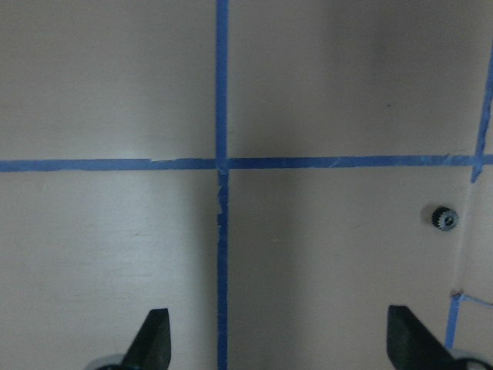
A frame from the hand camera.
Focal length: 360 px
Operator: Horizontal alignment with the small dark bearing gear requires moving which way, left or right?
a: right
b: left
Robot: a: right
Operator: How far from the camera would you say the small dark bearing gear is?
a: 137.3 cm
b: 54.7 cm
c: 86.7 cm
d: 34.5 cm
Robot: d: 34.5 cm
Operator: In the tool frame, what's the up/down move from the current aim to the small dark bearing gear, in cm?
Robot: 0.6 cm up
